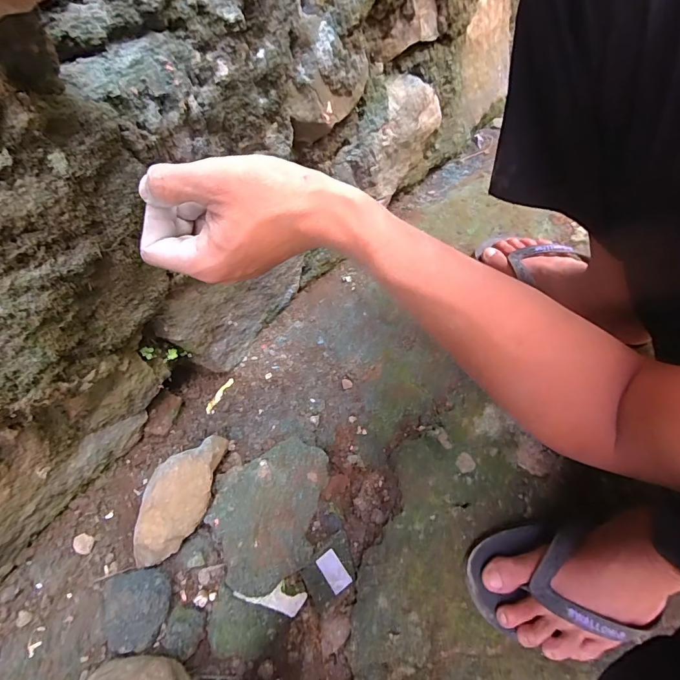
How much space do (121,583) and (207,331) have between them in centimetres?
27.8

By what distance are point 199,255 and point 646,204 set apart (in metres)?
0.409

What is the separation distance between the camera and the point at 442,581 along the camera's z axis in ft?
1.421

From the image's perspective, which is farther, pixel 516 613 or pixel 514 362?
pixel 516 613

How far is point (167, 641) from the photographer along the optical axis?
413 millimetres

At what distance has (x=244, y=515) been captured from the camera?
44.1 cm

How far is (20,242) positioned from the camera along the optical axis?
26.1 cm

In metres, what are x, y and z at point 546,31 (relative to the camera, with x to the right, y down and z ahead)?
(0.187, -0.279, 0.368)

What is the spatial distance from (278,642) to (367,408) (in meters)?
0.277

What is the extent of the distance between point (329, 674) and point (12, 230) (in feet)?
1.629

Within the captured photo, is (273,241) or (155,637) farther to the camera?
(155,637)

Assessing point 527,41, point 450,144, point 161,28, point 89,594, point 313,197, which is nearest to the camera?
point 313,197

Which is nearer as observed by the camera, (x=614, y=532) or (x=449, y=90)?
(x=614, y=532)

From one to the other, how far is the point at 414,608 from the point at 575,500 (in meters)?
0.216

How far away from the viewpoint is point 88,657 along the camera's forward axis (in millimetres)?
414

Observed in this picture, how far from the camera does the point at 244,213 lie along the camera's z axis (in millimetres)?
225

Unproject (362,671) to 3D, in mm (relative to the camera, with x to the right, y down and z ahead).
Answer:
(22, 327, 402)

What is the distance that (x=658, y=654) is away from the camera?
23.9 centimetres

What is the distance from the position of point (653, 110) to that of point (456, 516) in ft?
1.415

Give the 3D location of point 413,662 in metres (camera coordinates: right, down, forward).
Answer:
(0.073, 0.321, 0.405)

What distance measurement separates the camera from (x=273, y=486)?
0.459 m

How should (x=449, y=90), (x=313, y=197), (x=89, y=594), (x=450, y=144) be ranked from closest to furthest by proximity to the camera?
1. (x=313, y=197)
2. (x=89, y=594)
3. (x=449, y=90)
4. (x=450, y=144)

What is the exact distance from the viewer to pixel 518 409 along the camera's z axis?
247mm
